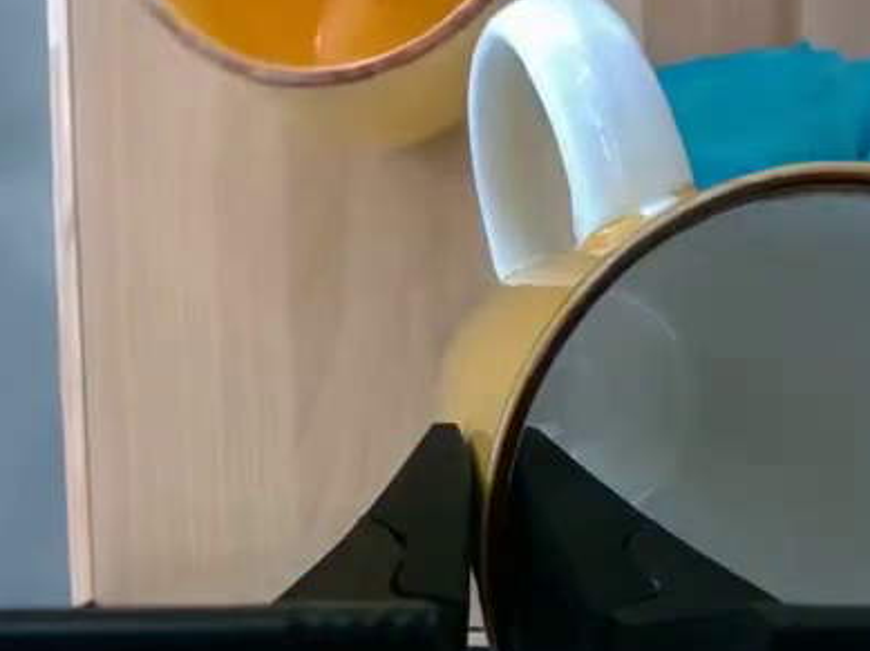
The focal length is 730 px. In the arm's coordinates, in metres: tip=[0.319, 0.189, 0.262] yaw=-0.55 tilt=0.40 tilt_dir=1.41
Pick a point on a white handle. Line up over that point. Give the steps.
White handle: pixel (566, 95)
Going straight down, the gripper lands at: (525, 403)
Offset right in the picture ≈ 0.011 m
Offset up in the picture ≈ 0.053 m
Picture right, in the arm's axes = (cos(yaw), sin(yaw)) = (cos(-0.55), sin(-0.55)) = (0.853, -0.523)
Picture up, in the arm's axes = (-sin(yaw), cos(yaw)) = (0.523, 0.853)
Move = offset right × picture right + offset up × picture up = 0.011 × (0.853, -0.523) + 0.053 × (0.523, 0.853) = (0.037, 0.039) m
Goal = tip + move = (0.319, 0.189) + (0.037, 0.039) = (0.356, 0.228) m
Distance to move = √(0.037² + 0.039²) = 0.054 m
Lined up to begin with (within 0.02 m)? 0.054 ≥ 0.02, so no
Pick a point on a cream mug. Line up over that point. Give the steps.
Cream mug: pixel (810, 352)
Going straight down, the gripper lands at: (525, 403)
Offset right in the picture ≈ 0.052 m
Offset up in the picture ≈ 0.017 m
Picture right, in the arm's axes = (cos(yaw), sin(yaw)) = (cos(-0.55), sin(-0.55)) = (0.853, -0.523)
Picture up, in the arm's axes = (-sin(yaw), cos(yaw)) = (0.523, 0.853)
Move = offset right × picture right + offset up × picture up = 0.052 × (0.853, -0.523) + 0.017 × (0.523, 0.853) = (0.053, -0.013) m
Goal = tip + move = (0.319, 0.189) + (0.053, -0.013) = (0.372, 0.176) m
Distance to move = √(0.053² + (-0.013)²) = 0.055 m
Lined up to begin with (within 0.02 m)? 0.055 ≥ 0.02, so no
